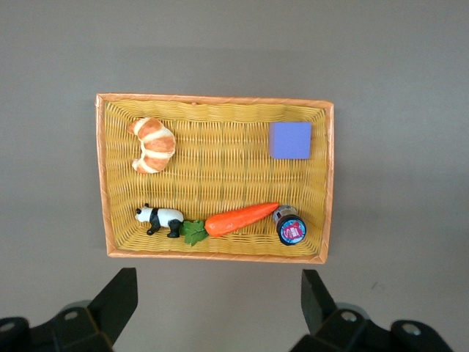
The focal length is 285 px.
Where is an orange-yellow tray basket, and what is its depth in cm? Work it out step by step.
Position in the image: (212, 140)
Edges: (99, 175), (333, 181)
Size in pixels = √((333 − 99)² + (181 − 175)²) = 234 px
Real size ≈ 39.5 cm
Distance = focal length × real size ÷ size in pixels = 285 × 39.5 ÷ 234 = 48.1 cm
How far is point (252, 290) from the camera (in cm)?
58.3
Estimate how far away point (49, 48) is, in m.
0.510
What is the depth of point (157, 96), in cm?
46.4
